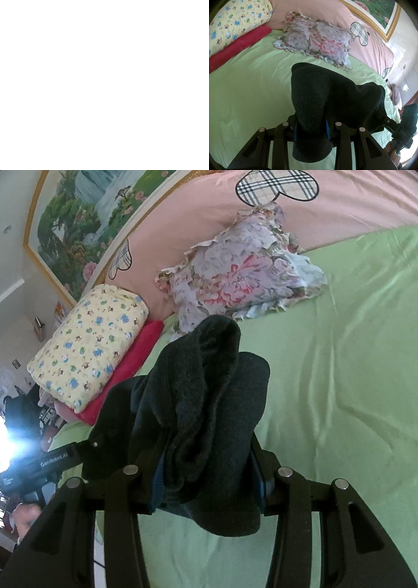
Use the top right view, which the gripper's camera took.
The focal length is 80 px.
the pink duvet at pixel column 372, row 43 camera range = 45.9 cm
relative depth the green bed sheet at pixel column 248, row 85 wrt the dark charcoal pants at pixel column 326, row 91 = 6.2 cm
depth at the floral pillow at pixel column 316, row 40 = 37.0 cm
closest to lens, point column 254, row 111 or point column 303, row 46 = point column 254, row 111
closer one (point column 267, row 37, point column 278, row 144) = point column 278, row 144
